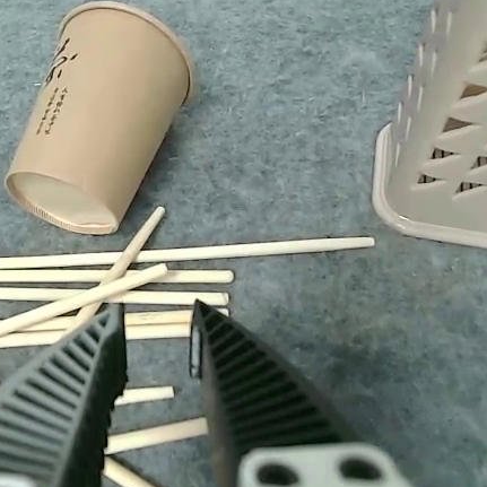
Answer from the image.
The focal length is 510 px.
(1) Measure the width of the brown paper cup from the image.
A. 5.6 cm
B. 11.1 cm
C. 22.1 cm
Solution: A.
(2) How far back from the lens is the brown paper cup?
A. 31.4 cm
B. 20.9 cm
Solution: B.
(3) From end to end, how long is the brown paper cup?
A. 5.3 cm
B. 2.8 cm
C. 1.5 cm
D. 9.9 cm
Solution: D.
